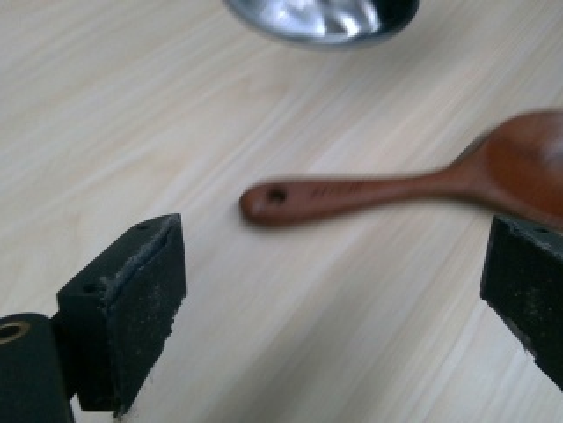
Please determine how far apart the spot at pixel (248, 346) and the spot at pixel (509, 60) are. Measure in m. Return JSON.
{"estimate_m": 0.246}
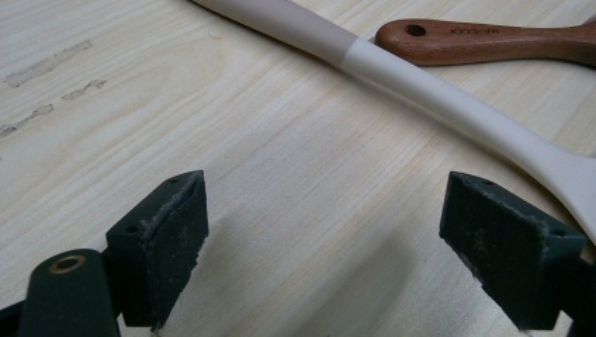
Please determine how far apart the spot at pixel (451, 252) and the spot at pixel (266, 155) are. Measure in m. Return JSON.
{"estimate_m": 0.079}
